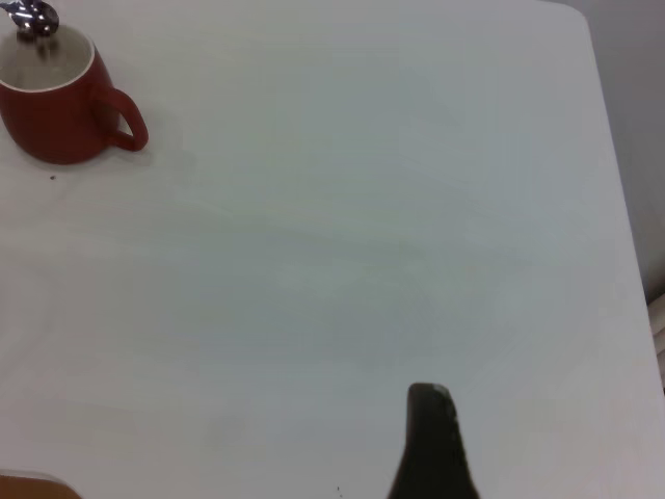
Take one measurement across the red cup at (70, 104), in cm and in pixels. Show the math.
Physical span ≈ 10.0 cm
Edge pixels: (57, 33), (81, 160)
Span in pixels = sqrt((81 - 57)^2 + (160 - 33)^2) = 129 px
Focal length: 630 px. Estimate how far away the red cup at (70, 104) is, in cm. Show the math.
Depth = focal length * physical span / span in pixels = 630 * 10.0 / 129 = 48.8 cm
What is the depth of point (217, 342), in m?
0.47
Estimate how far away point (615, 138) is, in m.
0.77
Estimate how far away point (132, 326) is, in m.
0.47
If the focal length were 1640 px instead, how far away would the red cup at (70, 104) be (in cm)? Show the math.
Depth = focal length * physical span / span in pixels = 1640 * 10.0 / 129 = 127.1 cm
